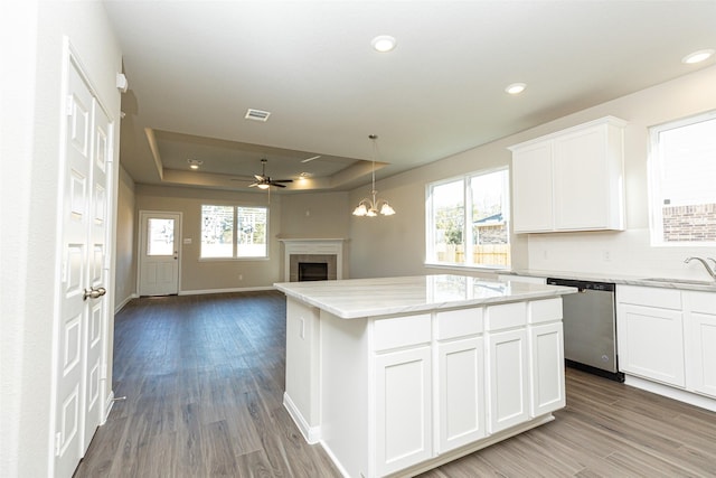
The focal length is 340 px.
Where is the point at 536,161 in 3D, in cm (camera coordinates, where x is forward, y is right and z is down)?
(382, 202, -88)

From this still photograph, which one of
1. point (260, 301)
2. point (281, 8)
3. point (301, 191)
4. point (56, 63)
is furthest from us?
point (301, 191)

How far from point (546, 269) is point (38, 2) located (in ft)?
15.0

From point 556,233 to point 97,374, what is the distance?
449 centimetres

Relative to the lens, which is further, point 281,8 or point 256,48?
point 256,48

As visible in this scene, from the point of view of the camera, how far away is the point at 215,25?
2.22 meters

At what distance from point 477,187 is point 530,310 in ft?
10.9

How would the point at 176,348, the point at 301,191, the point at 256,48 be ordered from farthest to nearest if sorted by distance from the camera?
the point at 301,191
the point at 176,348
the point at 256,48

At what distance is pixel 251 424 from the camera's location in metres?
2.33

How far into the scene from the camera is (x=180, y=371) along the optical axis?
3.32 metres

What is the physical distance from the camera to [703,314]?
2535mm

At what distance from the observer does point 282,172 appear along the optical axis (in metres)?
7.86

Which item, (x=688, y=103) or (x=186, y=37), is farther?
(x=688, y=103)

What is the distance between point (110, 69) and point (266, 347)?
3111 millimetres

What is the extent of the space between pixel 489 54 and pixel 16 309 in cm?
308

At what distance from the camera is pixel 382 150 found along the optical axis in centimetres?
522

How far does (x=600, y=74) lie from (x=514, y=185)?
1443 millimetres

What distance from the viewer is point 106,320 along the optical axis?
2.35m

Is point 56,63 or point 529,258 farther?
point 529,258

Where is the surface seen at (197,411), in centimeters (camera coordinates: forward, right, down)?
(251, -120, 129)

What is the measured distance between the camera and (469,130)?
429 cm

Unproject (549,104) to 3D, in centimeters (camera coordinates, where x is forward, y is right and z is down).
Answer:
(353, 201, -141)

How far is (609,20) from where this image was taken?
86.4 inches
